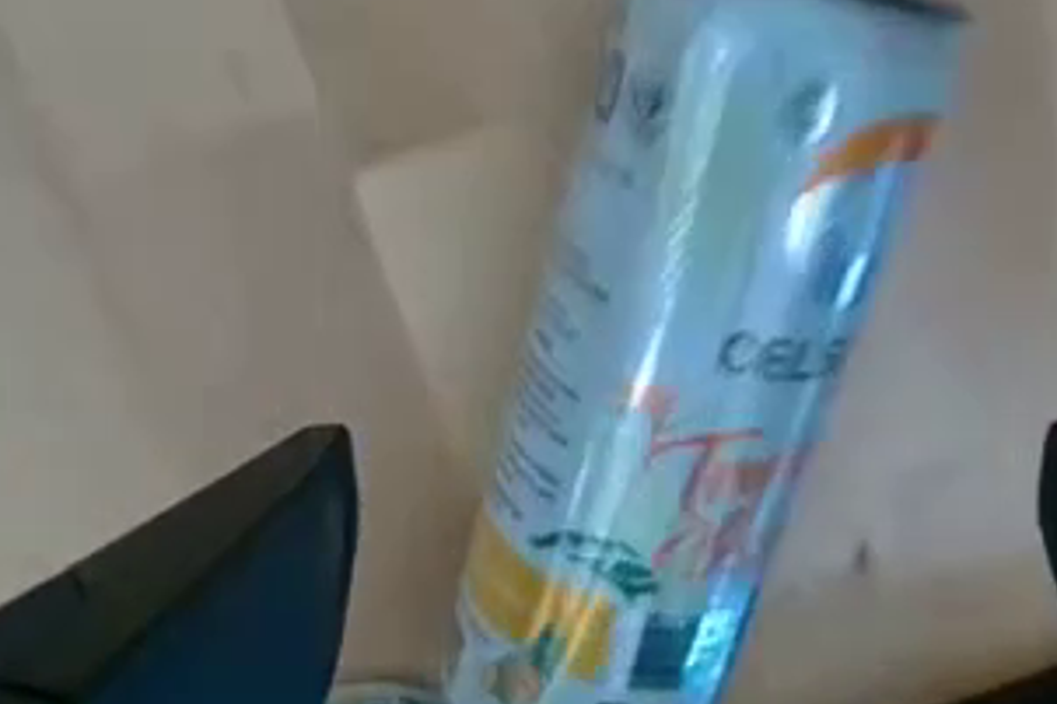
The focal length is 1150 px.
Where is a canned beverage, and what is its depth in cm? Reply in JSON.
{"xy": [778, 78], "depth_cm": 17.1}
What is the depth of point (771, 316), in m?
0.183
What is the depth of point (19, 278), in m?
0.204
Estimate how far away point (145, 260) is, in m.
0.207
